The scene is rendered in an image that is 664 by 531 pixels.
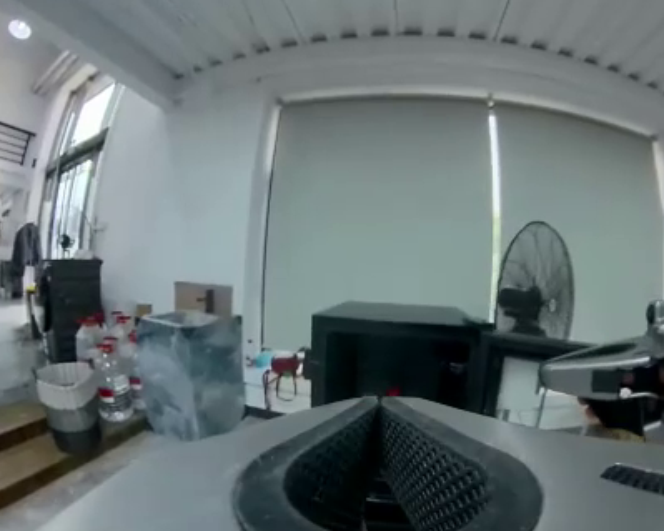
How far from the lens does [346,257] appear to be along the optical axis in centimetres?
183.1

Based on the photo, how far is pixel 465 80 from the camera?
57.77 inches

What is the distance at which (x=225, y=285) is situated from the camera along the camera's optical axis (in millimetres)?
1831

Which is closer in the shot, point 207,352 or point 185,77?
point 207,352

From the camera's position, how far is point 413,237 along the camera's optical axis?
1.70 m

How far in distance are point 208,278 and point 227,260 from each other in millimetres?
220

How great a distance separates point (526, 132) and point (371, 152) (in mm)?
1250

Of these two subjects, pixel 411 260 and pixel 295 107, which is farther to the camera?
pixel 295 107

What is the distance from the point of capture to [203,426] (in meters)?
1.31

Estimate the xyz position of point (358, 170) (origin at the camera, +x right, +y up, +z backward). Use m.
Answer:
(0.189, 0.720, -1.830)

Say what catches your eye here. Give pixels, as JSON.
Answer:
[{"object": "bin", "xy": [67, 390]}]

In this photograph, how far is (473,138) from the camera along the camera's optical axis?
5.242 feet

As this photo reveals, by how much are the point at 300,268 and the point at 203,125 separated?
1546 millimetres

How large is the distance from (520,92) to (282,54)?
190.3cm

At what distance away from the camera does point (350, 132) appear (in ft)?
6.10

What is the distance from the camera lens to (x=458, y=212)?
162.1 cm

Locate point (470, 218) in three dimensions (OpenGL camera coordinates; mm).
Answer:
(968, 339, -1596)
